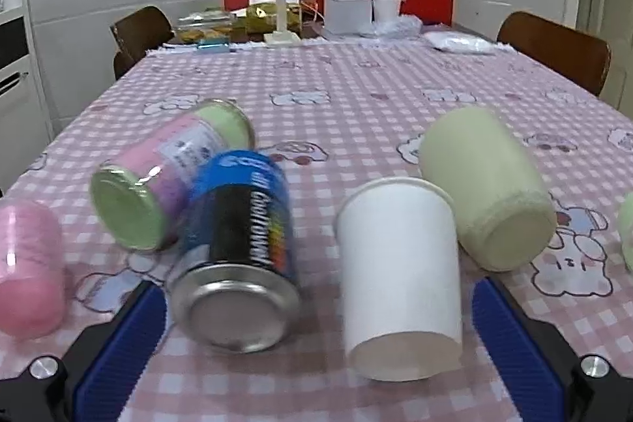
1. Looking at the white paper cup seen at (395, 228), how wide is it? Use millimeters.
55 millimeters
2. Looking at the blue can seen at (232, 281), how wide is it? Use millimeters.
55 millimeters
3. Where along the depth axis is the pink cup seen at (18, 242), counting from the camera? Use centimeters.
18.3 centimeters
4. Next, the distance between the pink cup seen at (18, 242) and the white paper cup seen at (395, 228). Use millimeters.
211 millimeters
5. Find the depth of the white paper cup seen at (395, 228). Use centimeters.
18.8 centimeters
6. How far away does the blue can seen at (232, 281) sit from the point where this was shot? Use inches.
6.4 inches
